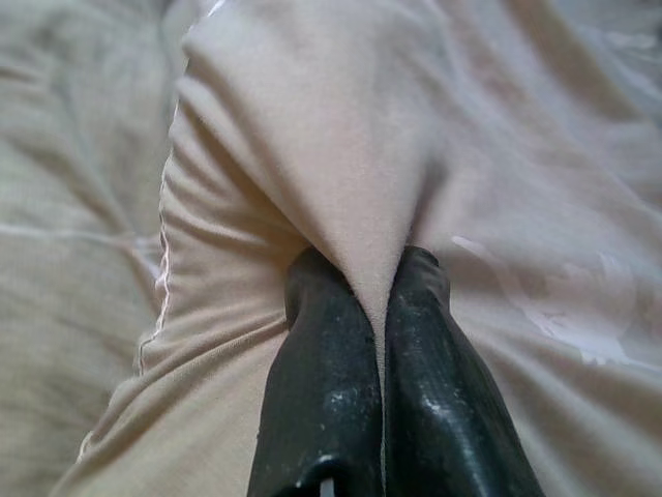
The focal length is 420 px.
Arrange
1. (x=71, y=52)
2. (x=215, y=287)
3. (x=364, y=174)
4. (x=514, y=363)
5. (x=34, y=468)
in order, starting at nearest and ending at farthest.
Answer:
(x=364, y=174) < (x=514, y=363) < (x=215, y=287) < (x=34, y=468) < (x=71, y=52)

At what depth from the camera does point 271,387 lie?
61mm

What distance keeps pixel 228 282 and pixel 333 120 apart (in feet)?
0.192

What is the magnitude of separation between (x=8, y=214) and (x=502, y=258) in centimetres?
19.9

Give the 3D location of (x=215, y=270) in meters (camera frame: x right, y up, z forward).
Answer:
(-0.035, -0.007, 0.127)

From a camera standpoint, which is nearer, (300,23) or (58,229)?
(300,23)

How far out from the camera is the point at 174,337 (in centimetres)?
13.7

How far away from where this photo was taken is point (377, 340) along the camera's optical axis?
6.5 cm

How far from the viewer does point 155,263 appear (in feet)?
0.658

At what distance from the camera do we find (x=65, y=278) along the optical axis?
18.1 centimetres

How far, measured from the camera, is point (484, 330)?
0.372ft

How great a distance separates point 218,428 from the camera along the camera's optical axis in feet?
0.343

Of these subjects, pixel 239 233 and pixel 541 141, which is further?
pixel 541 141

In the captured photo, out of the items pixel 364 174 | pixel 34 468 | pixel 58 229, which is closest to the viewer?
pixel 364 174

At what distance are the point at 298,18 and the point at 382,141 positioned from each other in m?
0.049

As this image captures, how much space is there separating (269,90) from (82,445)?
0.152 m

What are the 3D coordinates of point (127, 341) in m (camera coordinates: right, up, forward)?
(-0.090, -0.041, 0.183)

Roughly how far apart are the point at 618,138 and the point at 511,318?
0.155 meters

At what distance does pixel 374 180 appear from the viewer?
8.6 cm

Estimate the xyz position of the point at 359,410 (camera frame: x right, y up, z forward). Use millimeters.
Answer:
(4, -22, 55)

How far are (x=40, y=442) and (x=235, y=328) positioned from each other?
10.4cm

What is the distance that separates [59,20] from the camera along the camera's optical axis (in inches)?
8.50

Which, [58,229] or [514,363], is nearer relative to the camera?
[514,363]
